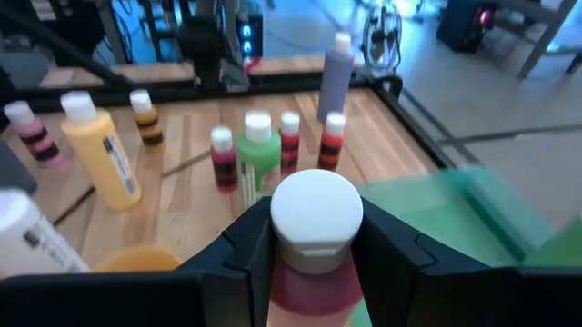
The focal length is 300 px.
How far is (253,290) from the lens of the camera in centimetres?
6.4

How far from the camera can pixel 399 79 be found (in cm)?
67.0

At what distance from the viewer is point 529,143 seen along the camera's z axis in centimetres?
199.1

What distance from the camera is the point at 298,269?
92 millimetres

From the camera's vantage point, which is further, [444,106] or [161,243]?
[444,106]

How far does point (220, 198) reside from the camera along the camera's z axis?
0.43 m

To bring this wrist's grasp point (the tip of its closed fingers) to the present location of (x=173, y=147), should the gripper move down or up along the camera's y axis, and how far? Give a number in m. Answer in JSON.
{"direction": "up", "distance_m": 0.040}

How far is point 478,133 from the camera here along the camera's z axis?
204.0 cm

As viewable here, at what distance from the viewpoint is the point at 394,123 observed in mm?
592

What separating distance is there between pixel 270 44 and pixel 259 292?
310.6cm

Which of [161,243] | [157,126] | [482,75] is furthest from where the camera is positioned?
[482,75]

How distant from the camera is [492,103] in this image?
2.35 m

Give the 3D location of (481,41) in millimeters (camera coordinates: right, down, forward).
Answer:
(1962, -1212, 2981)

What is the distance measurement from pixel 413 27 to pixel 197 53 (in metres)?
3.71

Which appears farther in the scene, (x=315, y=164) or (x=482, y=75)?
(x=482, y=75)

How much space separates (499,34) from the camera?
3.10 m

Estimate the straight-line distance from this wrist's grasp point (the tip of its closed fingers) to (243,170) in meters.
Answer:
0.23

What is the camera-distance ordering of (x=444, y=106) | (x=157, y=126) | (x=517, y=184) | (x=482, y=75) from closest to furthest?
(x=157, y=126) < (x=517, y=184) < (x=444, y=106) < (x=482, y=75)

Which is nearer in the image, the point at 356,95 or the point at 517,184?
the point at 356,95

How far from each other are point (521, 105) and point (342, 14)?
224.4 cm

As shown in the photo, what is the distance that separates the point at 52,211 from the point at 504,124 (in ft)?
8.47

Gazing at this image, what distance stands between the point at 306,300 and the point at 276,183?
25.3 centimetres

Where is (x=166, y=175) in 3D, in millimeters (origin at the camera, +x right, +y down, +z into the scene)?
(-190, 24, 457)

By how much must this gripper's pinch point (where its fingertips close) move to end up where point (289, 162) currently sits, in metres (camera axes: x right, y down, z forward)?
(-0.010, -0.015, 0.344)

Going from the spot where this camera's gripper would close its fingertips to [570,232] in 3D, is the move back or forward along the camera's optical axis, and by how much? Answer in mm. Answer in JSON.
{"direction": "forward", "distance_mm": 163}

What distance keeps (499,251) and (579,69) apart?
12.240 ft

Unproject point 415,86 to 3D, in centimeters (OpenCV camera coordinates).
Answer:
(106.5, -62.2, 249.0)
